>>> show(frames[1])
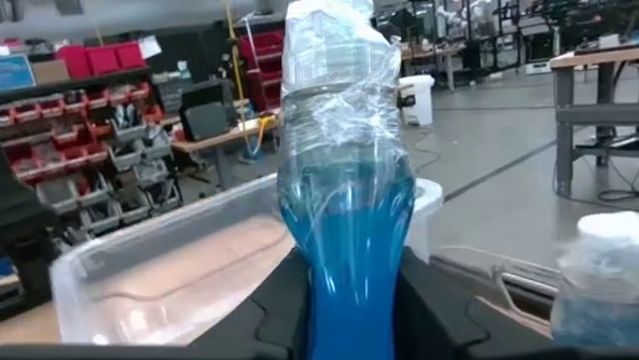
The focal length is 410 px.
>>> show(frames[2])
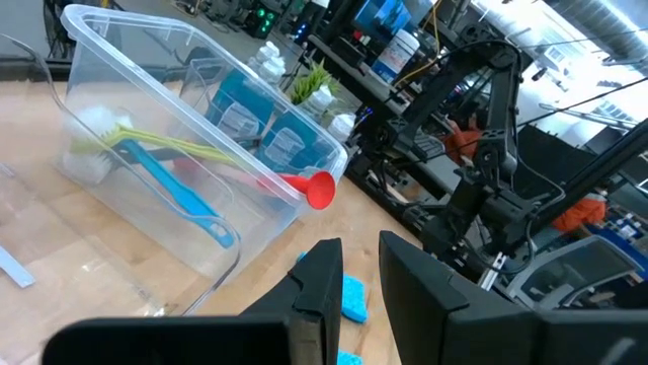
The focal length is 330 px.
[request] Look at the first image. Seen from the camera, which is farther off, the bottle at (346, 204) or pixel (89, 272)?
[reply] Pixel (89, 272).
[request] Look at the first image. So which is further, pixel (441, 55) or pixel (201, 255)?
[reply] Pixel (441, 55).
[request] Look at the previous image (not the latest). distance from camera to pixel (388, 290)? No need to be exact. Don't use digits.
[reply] Nine centimetres.
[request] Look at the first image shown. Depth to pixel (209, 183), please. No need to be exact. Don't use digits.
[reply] Three hundred sixty-two centimetres.
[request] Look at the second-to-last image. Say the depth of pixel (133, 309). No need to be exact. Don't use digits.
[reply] Thirty-three centimetres.
